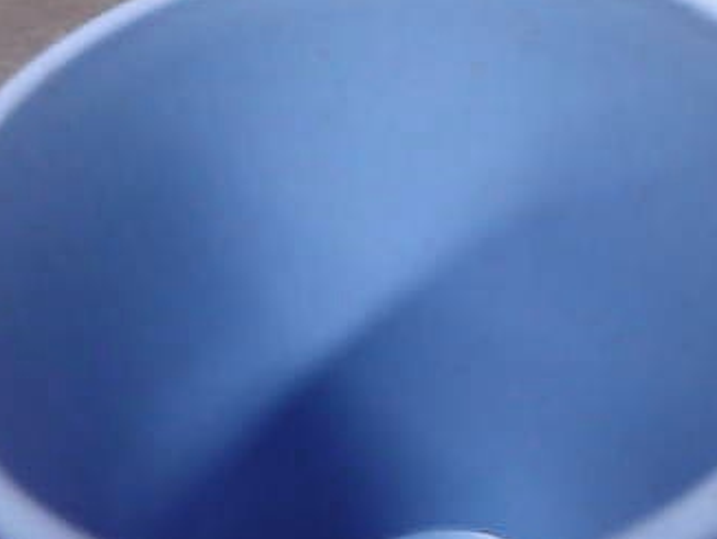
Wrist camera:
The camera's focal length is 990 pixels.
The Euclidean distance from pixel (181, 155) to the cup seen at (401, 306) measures 0.041 m.
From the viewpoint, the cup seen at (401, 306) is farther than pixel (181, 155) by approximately 0.027 m.
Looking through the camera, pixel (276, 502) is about 0.145 m away.
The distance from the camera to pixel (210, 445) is 0.130 m.
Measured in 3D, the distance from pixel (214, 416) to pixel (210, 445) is 0.004 m.
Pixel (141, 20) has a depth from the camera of 0.099 m.
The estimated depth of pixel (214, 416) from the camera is 0.129 m.
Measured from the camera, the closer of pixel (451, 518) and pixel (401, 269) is pixel (401, 269).
